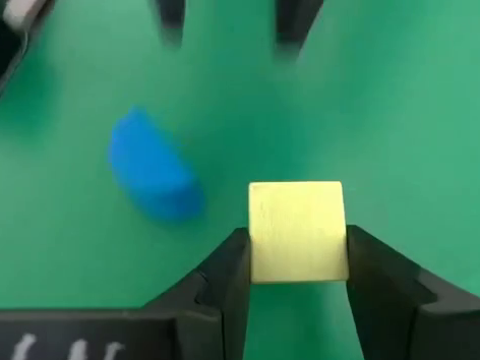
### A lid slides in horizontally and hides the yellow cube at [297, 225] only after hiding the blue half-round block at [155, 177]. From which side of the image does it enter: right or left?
left

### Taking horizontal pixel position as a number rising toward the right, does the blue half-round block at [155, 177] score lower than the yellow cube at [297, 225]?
yes

